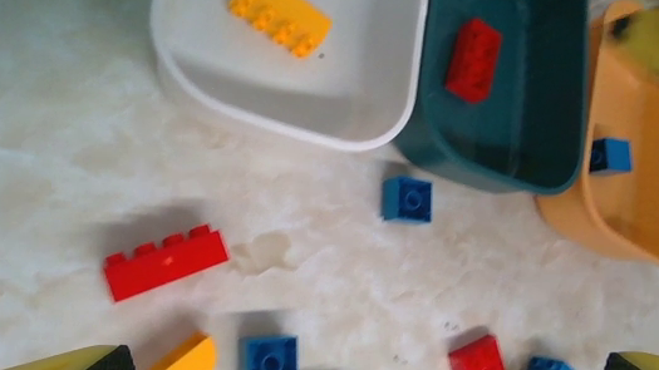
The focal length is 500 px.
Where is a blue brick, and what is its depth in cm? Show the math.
Location: (609, 156)
Edge pixels: (610, 137), (610, 173)
Span in pixels = 173 − 137 = 36 px
Physical span ≈ 3.5 cm
Depth = focal length × physical span / span in pixels = 500 × 3.5 / 36 = 48.6 cm
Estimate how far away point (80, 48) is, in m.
0.290
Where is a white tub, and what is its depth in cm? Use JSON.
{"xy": [178, 39], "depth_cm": 31.6}
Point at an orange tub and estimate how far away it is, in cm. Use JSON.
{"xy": [654, 203], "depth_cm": 50.4}
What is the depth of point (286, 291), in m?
0.329
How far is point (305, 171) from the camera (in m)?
0.350
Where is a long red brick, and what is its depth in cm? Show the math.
Location: (166, 261)
Edge pixels: (106, 281), (223, 241)
Span in pixels = √((223 − 106)² + (281 − 241)²) = 124 px
Physical span ≈ 6.3 cm
Depth = focal length × physical span / span in pixels = 500 × 6.3 / 124 = 25.4 cm
